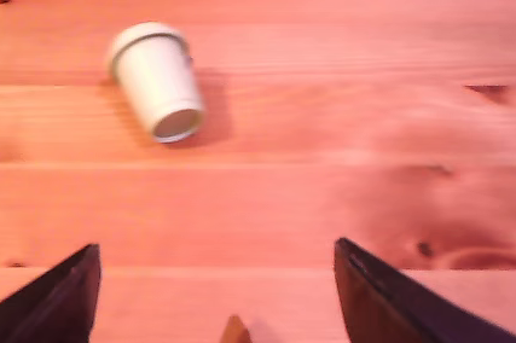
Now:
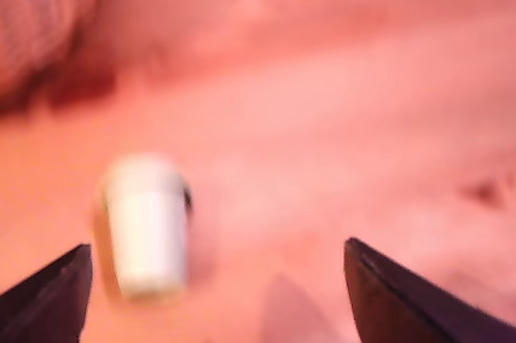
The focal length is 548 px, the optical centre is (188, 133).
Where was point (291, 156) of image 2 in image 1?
[324, 36]
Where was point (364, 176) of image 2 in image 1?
[384, 61]
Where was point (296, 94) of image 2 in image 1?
out of view
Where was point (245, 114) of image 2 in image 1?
[293, 1]
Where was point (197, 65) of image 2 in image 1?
out of view
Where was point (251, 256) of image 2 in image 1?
[263, 94]
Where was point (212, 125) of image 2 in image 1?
[261, 3]
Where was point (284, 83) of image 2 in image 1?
out of view
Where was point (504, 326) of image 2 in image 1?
on the gripper
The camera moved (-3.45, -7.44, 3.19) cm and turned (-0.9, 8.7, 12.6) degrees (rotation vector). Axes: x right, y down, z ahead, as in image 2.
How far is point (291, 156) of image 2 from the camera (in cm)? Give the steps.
Same point in image 1: (324, 36)
Lens distortion: small
Corrected for the turn = (324, 36) rotated by (0.9, -8.7, -12.6) degrees = (215, 12)
Parallax in y = 12 - 156 = -144 px
Pixels from centre = 12 - 133 = -121 px
Depth = (focal length * move down - pixels from centre * move ahead) / parallax = (548 * (-7.44) - (-121) * 3.19) / (-144) = (-4077.12 - (-385.99)) / (-144) = -3691.13 / (-144) = 25.6 cm
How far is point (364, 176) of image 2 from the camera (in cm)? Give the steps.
Same point in image 1: (384, 61)
Lens distortion: small
Corrected for the turn = (384, 61) rotated by (0.9, -8.7, -12.6) degrees = (275, 25)
Parallax in y = 25 - 176 = -151 px
Pixels from centre = 25 - 133 = -108 px
Depth = (focal length * move down - pixels from centre * move ahead) / parallax = (548 * (-7.44) - (-108) * 3.19) / (-151) = (-4077.12 - (-344.52)) / (-151) = -3732.6 / (-151) = 24.7 cm
